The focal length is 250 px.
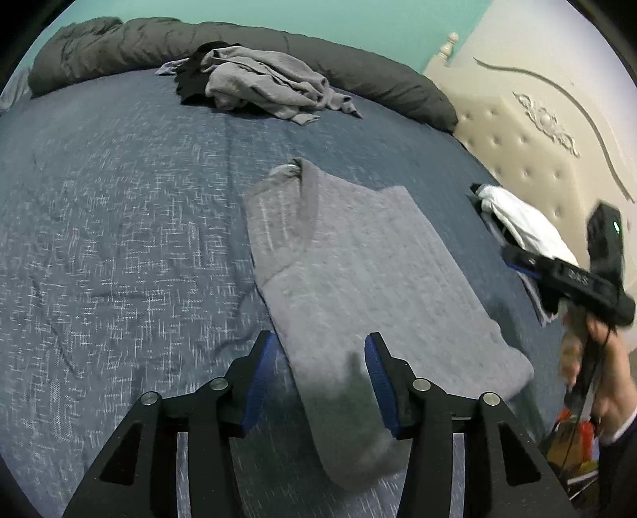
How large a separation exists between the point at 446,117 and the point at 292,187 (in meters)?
0.948

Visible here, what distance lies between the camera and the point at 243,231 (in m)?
0.239

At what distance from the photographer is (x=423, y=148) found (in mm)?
646

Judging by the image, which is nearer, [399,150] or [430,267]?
[430,267]

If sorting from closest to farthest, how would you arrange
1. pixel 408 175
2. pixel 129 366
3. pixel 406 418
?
pixel 406 418, pixel 129 366, pixel 408 175

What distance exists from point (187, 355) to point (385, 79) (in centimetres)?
96.7

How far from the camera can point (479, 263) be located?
15.34 inches

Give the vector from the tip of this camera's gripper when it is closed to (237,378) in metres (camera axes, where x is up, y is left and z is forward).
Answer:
(-0.003, 0.030, -0.049)

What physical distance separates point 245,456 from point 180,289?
0.471ft

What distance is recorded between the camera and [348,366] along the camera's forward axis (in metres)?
0.168

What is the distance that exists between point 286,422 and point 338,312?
0.098 metres

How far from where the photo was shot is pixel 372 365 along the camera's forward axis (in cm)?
10.4

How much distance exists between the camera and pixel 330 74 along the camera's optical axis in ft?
2.003

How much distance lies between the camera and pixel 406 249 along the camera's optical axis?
271mm

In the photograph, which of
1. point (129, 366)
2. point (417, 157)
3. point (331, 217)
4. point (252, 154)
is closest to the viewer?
point (129, 366)

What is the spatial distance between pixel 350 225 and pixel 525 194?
85.0 cm

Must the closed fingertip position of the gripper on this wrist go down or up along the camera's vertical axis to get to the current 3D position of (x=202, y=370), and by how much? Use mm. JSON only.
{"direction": "down", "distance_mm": 38}

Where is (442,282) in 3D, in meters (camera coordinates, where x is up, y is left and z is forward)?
(-0.009, -0.139, 0.256)

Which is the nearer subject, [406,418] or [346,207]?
[406,418]

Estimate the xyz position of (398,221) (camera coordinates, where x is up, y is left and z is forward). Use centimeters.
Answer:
(6.5, -9.8, 29.1)

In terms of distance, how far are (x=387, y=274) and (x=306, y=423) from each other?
6.22 inches

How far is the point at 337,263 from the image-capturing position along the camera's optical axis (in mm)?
230

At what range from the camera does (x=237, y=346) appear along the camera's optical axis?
0.606 feet

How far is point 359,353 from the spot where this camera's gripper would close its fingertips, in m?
0.059

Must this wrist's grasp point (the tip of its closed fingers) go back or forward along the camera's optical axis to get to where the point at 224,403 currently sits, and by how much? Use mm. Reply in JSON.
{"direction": "back", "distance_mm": 61}

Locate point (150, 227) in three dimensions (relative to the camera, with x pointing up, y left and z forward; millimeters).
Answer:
(45, 165, 196)

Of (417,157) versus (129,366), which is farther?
(417,157)
